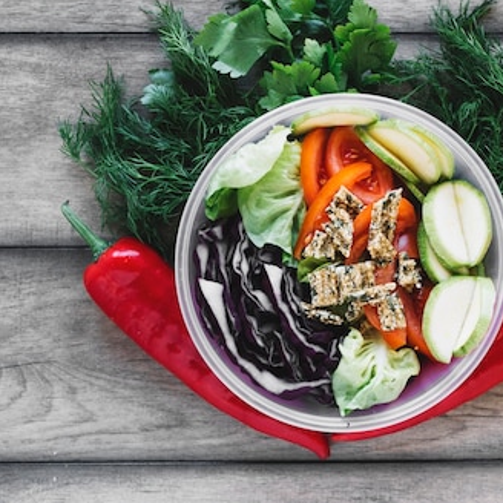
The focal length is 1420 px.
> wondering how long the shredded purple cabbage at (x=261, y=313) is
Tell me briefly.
Roughly 0.099 meters.
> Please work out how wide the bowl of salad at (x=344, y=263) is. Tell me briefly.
0.156 meters or so.
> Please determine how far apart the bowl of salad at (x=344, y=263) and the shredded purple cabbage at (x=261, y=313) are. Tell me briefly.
Straight line: 0.047 meters.
